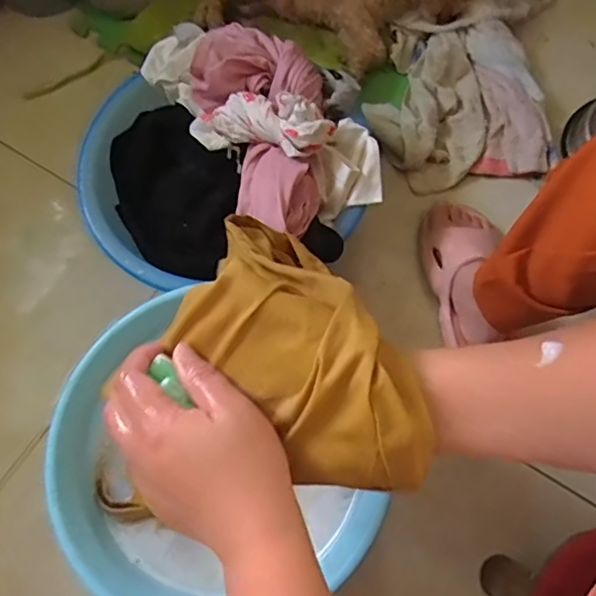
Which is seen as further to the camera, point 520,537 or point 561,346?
point 520,537

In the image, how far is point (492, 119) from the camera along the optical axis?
2.741 feet

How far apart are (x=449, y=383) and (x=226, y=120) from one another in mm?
497

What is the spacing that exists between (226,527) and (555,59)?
94.1 cm

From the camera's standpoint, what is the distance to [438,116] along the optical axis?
0.81 metres

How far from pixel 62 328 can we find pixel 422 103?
0.61 meters

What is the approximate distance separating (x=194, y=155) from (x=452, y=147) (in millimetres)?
388

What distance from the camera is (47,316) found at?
2.477ft

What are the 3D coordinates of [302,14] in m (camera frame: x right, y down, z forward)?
(0.007, -0.452, 0.863)

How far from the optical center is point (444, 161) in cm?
80.6

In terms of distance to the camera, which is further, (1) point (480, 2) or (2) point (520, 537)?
(1) point (480, 2)

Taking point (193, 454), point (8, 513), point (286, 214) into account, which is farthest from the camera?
point (8, 513)

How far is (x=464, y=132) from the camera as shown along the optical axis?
2.660 feet

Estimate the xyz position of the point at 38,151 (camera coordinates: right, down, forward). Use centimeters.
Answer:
(-40.8, -23.1, 85.5)

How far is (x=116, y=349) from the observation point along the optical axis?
1.967 feet

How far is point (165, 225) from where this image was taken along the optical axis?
649 mm

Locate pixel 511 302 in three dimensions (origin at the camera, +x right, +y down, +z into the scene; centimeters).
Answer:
(22.4, 0.5, 57.0)

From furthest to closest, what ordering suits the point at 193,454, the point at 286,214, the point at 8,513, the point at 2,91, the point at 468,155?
the point at 2,91
the point at 468,155
the point at 8,513
the point at 286,214
the point at 193,454

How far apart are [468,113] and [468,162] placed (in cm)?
7.8

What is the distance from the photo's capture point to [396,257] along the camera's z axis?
2.445 feet

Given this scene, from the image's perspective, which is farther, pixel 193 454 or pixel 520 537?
pixel 520 537

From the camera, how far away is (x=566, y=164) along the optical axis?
469mm

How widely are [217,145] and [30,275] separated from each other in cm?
33.6
